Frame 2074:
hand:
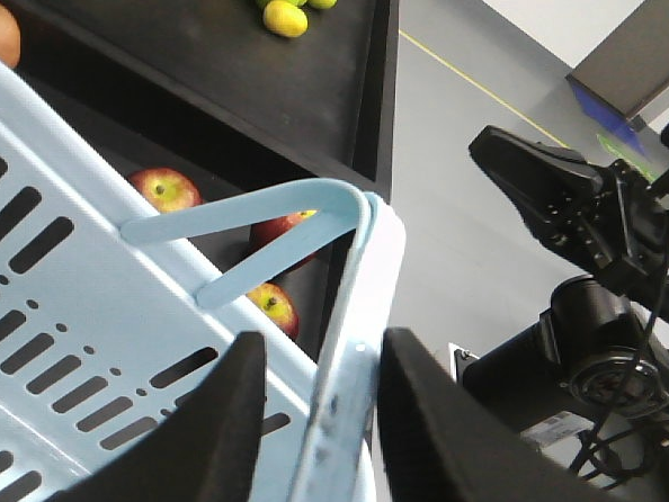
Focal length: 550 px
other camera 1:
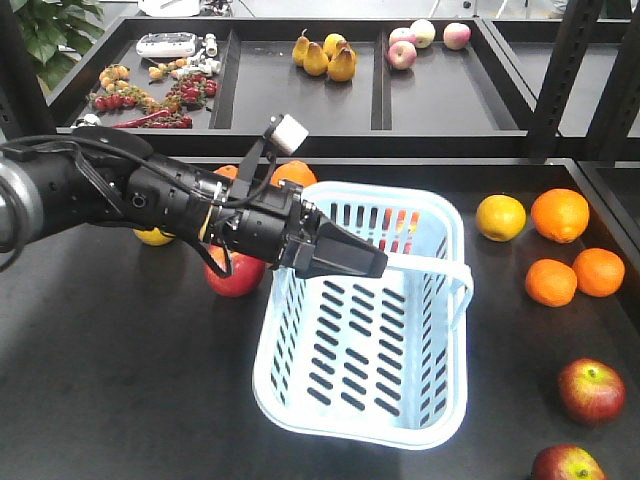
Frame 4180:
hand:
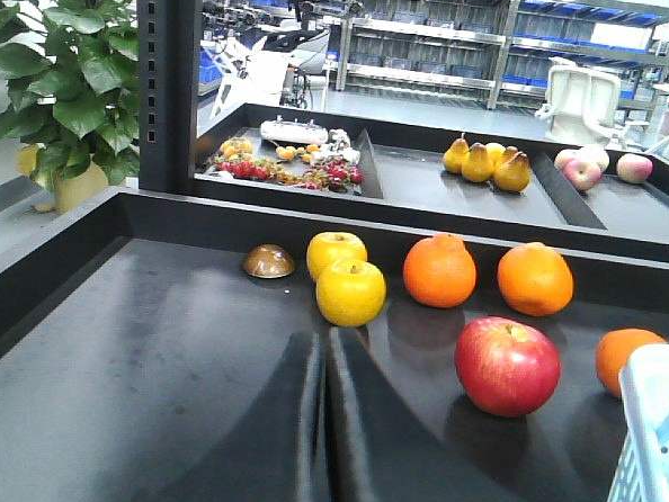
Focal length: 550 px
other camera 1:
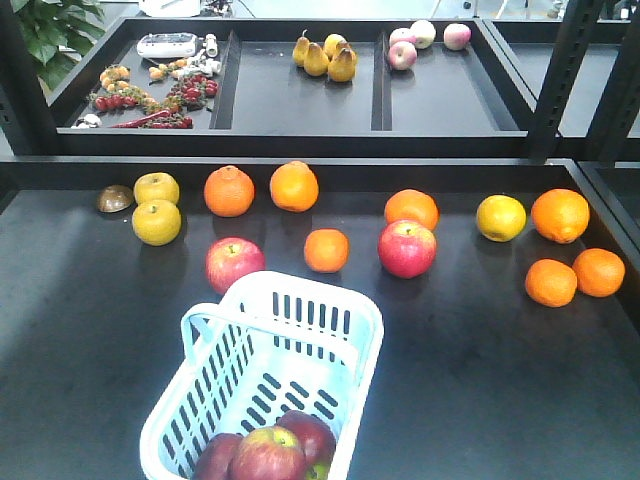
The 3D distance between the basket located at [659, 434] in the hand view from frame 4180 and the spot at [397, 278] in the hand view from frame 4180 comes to 50.4 centimetres.
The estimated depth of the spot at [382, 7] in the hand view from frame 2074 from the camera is 117.2 centimetres.
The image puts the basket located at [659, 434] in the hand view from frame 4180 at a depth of 34.4 centimetres.
